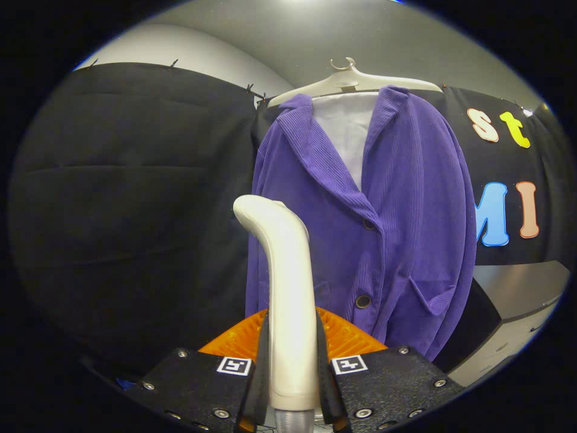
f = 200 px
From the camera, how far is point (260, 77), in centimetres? ~179.0 cm.
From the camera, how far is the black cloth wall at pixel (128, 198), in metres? ~0.483 m.
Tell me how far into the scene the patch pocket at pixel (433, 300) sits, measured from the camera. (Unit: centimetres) ~18.8 cm.
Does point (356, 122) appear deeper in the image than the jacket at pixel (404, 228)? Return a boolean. True
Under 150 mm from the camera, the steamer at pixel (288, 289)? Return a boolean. True
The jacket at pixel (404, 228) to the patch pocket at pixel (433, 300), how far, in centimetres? ~12.6 cm.
